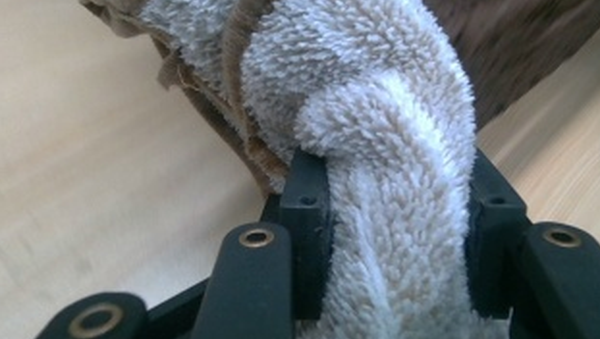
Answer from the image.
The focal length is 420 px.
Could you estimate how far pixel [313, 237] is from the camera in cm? around 7.7 centimetres
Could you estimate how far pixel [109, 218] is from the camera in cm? around 20.0 centimetres
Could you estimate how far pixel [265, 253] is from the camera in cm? around 6.9 centimetres
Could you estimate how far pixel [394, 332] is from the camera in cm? around 7.6 centimetres
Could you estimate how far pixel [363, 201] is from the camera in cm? around 8.1 centimetres
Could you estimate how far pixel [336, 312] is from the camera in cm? around 7.8 centimetres
